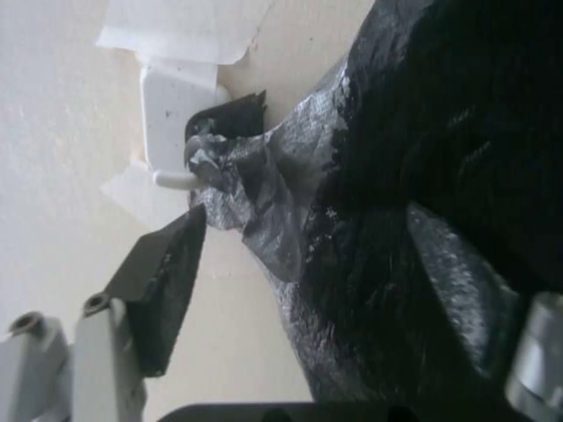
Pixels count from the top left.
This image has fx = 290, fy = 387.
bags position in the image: (258,200)
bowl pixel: no bowl visible
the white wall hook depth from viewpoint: 16.4 centimeters
